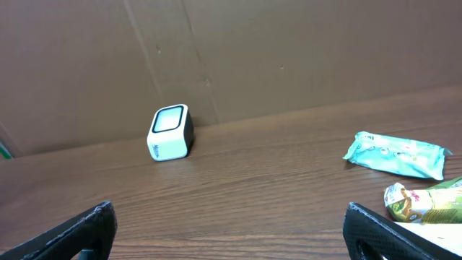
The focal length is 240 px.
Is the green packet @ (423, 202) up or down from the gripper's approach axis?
down
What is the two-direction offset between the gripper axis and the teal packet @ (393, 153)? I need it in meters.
0.233 right and 0.097 down
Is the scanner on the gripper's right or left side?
left
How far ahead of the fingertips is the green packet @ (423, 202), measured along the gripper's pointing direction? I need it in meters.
0.115
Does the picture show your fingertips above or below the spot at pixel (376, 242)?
above
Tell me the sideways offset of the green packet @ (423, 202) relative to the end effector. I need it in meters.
0.199 right
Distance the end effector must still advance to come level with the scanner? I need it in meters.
0.393
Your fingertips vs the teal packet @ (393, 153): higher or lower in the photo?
lower
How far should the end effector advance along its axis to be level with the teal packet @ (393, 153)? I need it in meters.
0.216
